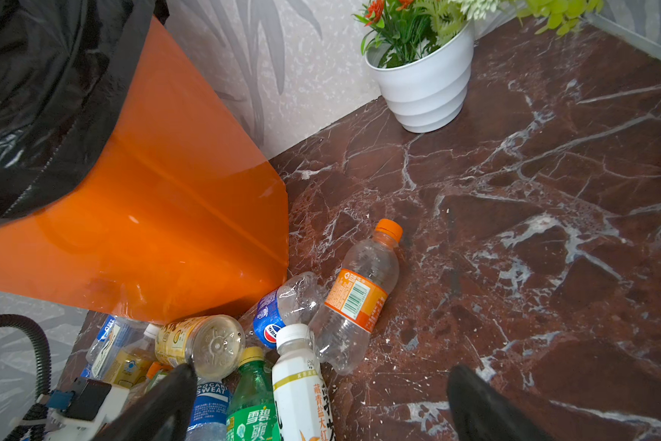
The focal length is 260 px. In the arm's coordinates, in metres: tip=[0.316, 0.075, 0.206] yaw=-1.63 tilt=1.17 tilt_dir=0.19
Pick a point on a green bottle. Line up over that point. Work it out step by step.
Green bottle: pixel (252, 427)
Where the gripper would land: (423, 406)
Gap right in the image ≈ -0.150 m
Gap up in the image ≈ -0.013 m
Image right, in the arm's axes = (cos(yaw), sin(yaw)) = (cos(-1.63), sin(-1.63)) = (-0.059, -0.998)
Image up, in the arm's axes = (-sin(yaw), cos(yaw)) = (0.998, -0.059)
Move = gap right × image right + gap up × image up = -0.150 × (-0.059, -0.998) + (-0.013) × (0.998, -0.059) = (-0.004, 0.150) m
Goal = tip + move = (0.316, 0.075) + (-0.004, 0.150) = (0.312, 0.225) m
Length of the move = √((-0.004)² + 0.150²) = 0.150 m
Already lined up (within 0.02 m)? 0.150 ≥ 0.02, so no
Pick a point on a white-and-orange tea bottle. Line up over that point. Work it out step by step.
White-and-orange tea bottle: pixel (343, 321)
Where the gripper would land: (423, 406)
Gap right in the image ≈ -0.048 m
Gap up in the image ≈ 0.064 m
Image right, in the arm's axes = (cos(yaw), sin(yaw)) = (cos(-1.63), sin(-1.63)) = (-0.059, -0.998)
Image up, in the arm's axes = (-sin(yaw), cos(yaw)) = (0.998, -0.059)
Move = gap right × image right + gap up × image up = -0.048 × (-0.059, -0.998) + 0.064 × (0.998, -0.059) = (0.067, 0.044) m
Goal = tip + move = (0.316, 0.075) + (0.067, 0.044) = (0.383, 0.119) m
Length of the move = √(0.067² + 0.044²) = 0.080 m
Already lined up (within 0.02 m)? 0.080 ≥ 0.02, so no
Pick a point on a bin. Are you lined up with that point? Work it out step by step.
Bin: pixel (162, 244)
Where the gripper would land: (423, 406)
Gap right in the image ≈ -0.173 m
Gap up in the image ≈ 0.119 m
Image right, in the arm's axes = (cos(yaw), sin(yaw)) = (cos(-1.63), sin(-1.63)) = (-0.059, -0.998)
Image up, in the arm's axes = (-sin(yaw), cos(yaw)) = (0.998, -0.059)
Move = gap right × image right + gap up × image up = -0.173 × (-0.059, -0.998) + 0.119 × (0.998, -0.059) = (0.129, 0.166) m
Goal = tip + move = (0.316, 0.075) + (0.129, 0.166) = (0.445, 0.241) m
Length of the move = √(0.129² + 0.166²) = 0.210 m
Lined up (within 0.02 m)? 0.210 ≥ 0.02, so no
